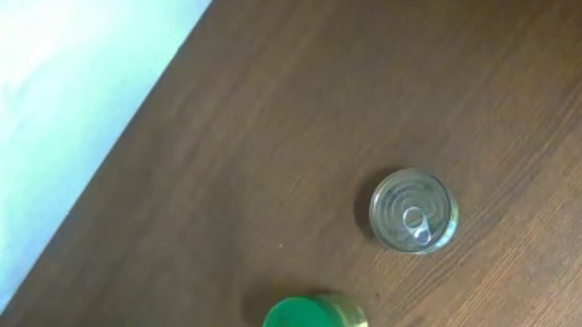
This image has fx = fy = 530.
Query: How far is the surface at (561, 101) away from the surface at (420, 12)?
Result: around 166 mm
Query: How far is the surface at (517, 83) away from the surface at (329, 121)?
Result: around 189 mm
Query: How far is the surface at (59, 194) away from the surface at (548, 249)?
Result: around 550 mm
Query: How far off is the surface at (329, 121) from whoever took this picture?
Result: around 545 mm
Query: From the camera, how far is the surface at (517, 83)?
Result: around 459 mm
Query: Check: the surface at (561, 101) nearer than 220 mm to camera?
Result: no
